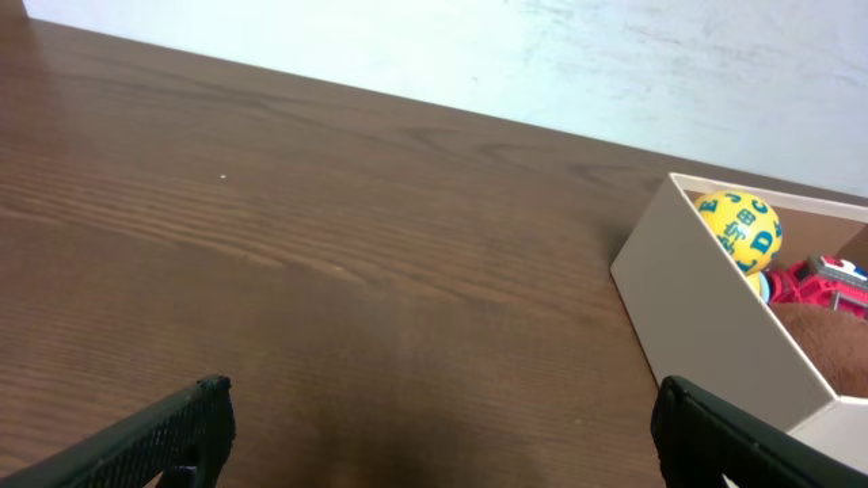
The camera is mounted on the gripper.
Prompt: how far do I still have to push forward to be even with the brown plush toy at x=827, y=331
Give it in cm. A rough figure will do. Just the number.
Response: 13

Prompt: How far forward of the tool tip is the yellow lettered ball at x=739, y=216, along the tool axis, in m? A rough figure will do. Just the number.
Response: 0.20

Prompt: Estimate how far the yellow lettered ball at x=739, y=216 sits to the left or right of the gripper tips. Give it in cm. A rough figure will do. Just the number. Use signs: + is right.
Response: 20

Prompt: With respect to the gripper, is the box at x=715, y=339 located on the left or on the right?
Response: right

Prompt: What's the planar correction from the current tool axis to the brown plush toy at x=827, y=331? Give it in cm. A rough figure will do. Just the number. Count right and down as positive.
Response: 22, 8

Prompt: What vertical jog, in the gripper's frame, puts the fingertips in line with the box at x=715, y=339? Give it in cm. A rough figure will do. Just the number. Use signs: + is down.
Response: 9

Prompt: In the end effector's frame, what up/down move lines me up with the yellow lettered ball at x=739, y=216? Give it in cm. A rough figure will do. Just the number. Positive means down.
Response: 4

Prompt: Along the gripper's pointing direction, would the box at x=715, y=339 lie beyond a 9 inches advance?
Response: nope

